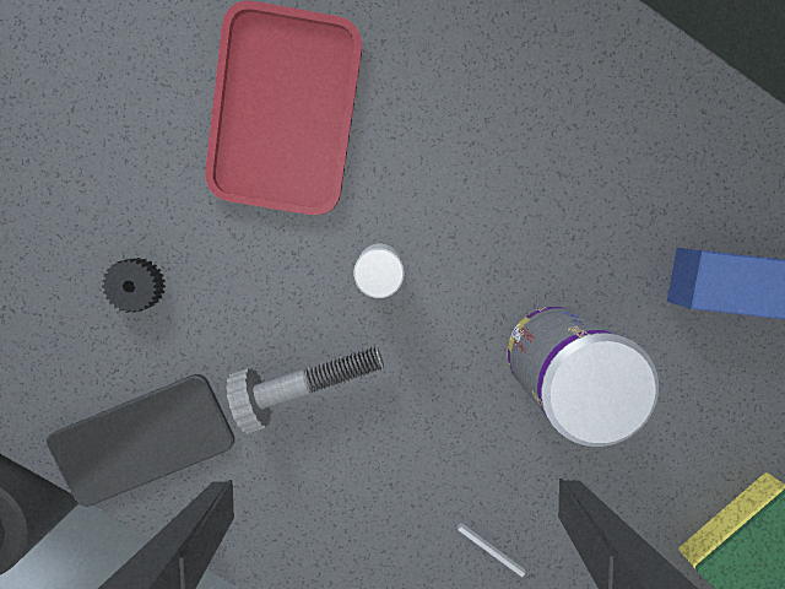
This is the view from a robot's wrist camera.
**Question:** In the direction the gripper is pointing, how far off is the phone seen at (141, 441)?
**Answer:** Ignoring sideways offset, the phone seen at (141, 441) is ahead of the fingertips along the gripper's axis by 31.6 centimetres.

**Question:** Still short of the can seen at (583, 376) after the jaws advance 30 centimetres straight ahead? Write 1 for yes and 0 for no.
**Answer:** 0

**Question:** How much up or down, in tool terms, separates the jaws' aim from the block seen at (727, 284)?
**Answer:** Viewed through the wrist-mounted camera, the block seen at (727, 284) is displaced vertically from the gripper's boresight by 1.8 centimetres up.

**Question:** How big is the gap between the gripper tips and the gear seen at (125, 287)?
**Answer:** The gap between the jaw tips and the gear seen at (125, 287) is about 37.1 centimetres.

